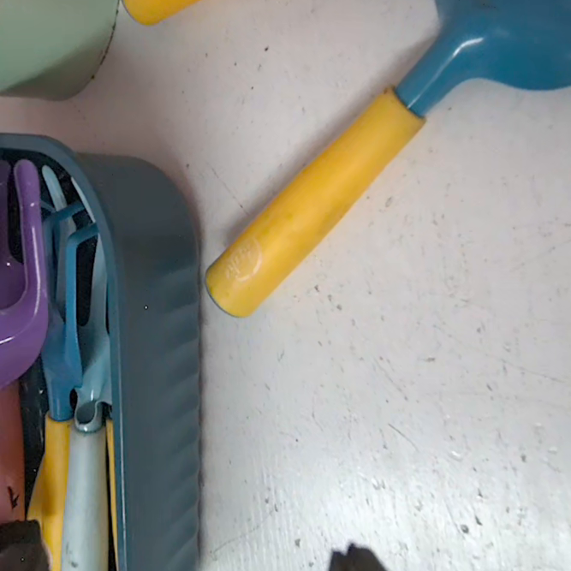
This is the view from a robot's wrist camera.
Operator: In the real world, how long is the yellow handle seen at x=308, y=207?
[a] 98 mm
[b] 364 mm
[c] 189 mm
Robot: a
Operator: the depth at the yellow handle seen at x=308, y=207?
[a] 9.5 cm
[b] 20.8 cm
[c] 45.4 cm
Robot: b
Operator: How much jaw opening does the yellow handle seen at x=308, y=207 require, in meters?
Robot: 0.022 m
